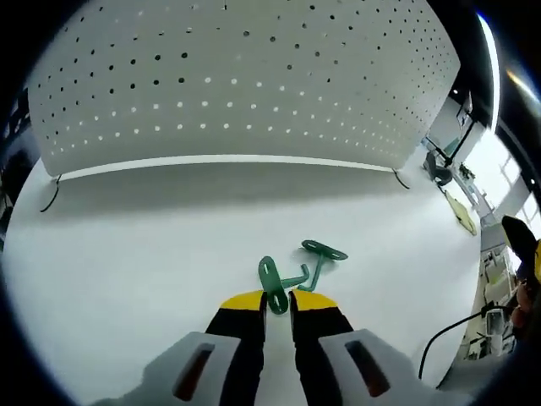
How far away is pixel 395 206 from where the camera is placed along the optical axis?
0.871ft

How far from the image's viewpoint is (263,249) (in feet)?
0.50

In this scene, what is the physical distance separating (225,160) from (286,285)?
16.3 centimetres

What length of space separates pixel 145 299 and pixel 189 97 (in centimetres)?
18.1

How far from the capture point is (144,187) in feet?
0.51

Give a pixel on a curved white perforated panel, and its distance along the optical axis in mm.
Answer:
(237, 85), 143 mm

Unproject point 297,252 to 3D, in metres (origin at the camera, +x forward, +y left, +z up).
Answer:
(0.160, -0.021, -0.042)

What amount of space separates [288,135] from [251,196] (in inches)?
3.67

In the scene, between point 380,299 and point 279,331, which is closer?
point 279,331

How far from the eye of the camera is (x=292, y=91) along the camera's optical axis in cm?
16.6

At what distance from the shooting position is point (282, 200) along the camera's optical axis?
19.8 cm

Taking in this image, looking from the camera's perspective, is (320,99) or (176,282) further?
(320,99)

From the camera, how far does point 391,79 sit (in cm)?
16.5

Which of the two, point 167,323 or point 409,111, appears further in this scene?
point 409,111

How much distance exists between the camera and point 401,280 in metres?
0.17

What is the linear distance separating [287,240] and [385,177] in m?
0.29

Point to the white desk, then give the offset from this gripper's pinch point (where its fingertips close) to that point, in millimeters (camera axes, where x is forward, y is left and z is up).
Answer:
(127,254), offset (-15, 123, 10)

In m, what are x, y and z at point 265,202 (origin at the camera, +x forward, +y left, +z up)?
(0.188, 0.010, 0.005)

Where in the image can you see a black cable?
(437, 335)

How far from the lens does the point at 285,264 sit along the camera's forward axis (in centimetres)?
14.9
